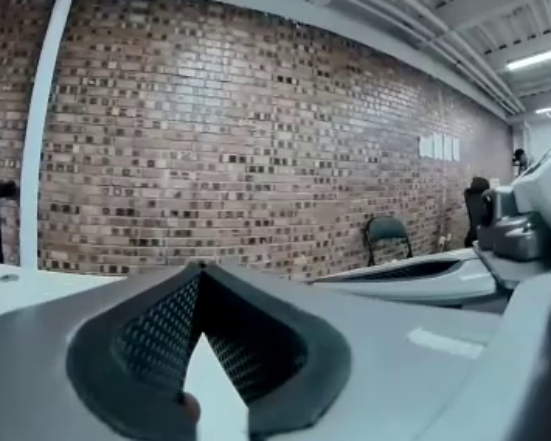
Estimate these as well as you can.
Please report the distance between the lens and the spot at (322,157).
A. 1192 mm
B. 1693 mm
B.
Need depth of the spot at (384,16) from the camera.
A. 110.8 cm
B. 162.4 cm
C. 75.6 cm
B.
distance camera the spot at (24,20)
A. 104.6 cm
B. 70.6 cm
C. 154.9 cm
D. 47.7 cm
D.
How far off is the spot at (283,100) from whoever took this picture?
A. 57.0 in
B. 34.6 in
A.
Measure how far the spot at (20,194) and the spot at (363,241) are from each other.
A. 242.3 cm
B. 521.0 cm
A.
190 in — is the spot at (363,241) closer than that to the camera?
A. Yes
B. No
A.
